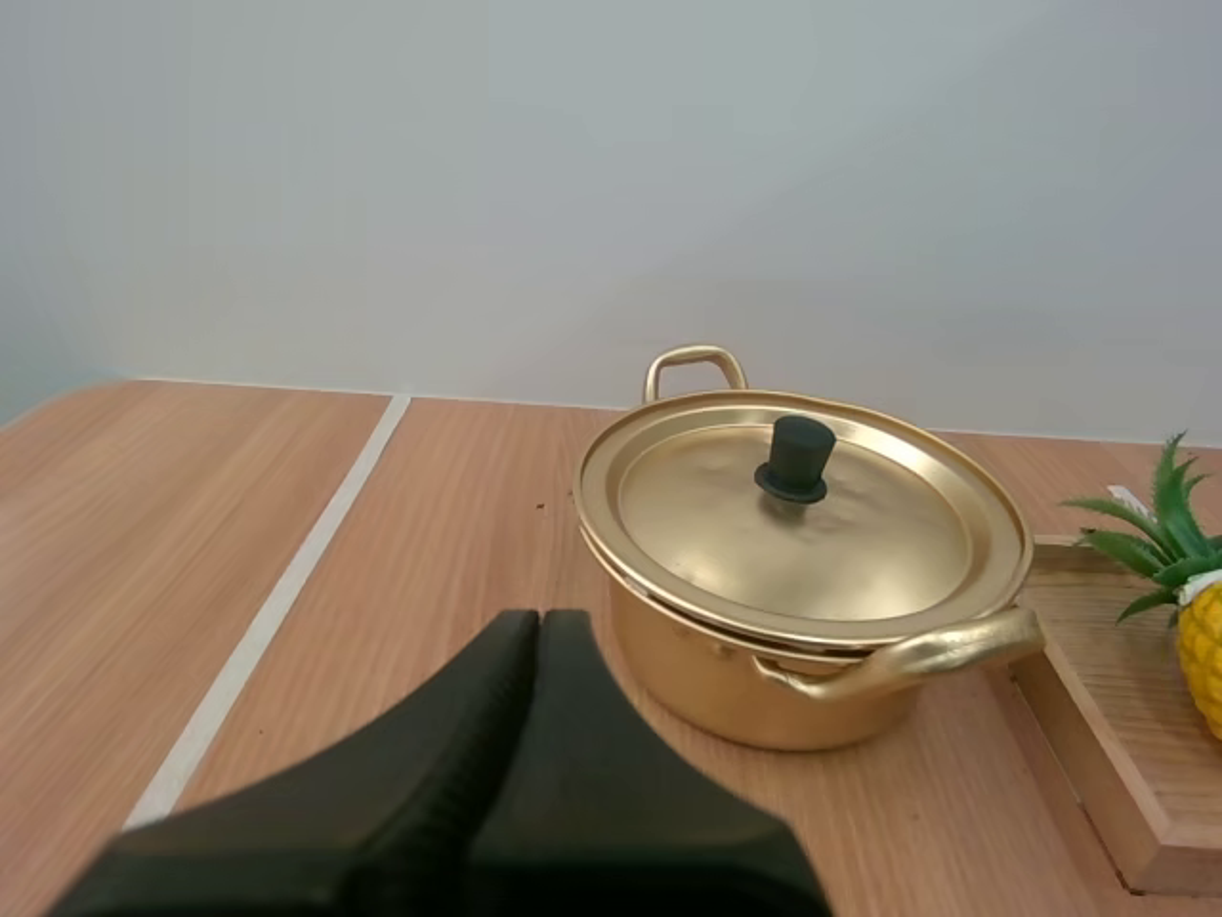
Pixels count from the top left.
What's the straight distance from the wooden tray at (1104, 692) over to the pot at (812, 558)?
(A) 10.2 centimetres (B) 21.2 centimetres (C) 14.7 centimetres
(C) 14.7 centimetres
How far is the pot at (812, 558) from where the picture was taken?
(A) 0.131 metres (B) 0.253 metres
(B) 0.253 metres
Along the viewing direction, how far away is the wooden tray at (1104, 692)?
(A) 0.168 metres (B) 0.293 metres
(B) 0.293 metres
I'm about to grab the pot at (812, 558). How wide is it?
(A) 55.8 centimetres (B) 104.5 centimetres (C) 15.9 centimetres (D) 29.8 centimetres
(C) 15.9 centimetres
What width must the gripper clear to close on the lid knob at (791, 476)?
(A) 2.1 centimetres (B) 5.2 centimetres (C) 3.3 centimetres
(A) 2.1 centimetres
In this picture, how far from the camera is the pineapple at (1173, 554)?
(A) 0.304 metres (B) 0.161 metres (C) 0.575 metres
(A) 0.304 metres
